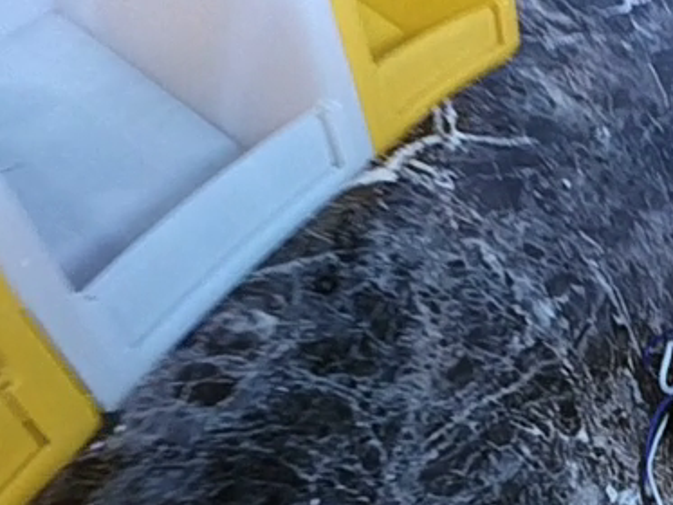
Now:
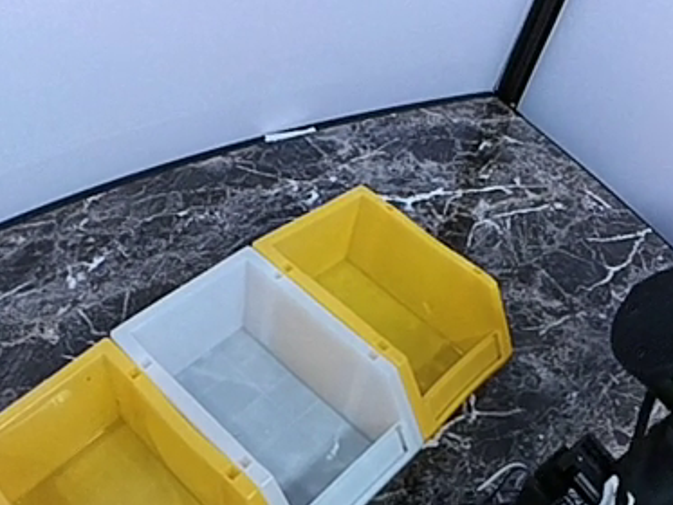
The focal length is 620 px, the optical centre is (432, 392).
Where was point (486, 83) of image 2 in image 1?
out of view
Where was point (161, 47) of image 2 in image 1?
out of view
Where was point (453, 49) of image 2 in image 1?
out of view
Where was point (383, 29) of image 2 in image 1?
out of view
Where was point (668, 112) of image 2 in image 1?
out of view
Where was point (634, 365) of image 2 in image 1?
moved
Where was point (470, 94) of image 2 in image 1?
out of view
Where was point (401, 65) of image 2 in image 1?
out of view
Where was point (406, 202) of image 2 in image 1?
out of view
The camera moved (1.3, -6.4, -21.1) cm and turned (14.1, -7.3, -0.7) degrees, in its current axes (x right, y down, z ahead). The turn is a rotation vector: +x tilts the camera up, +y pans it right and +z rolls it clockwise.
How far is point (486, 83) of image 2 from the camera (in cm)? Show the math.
Match in image 1: out of view, so can't triangulate
Depth by eye ≈ 83.2 cm
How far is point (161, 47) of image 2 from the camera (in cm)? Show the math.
Match in image 1: out of view, so can't triangulate
Depth by eye ≈ 46.7 cm
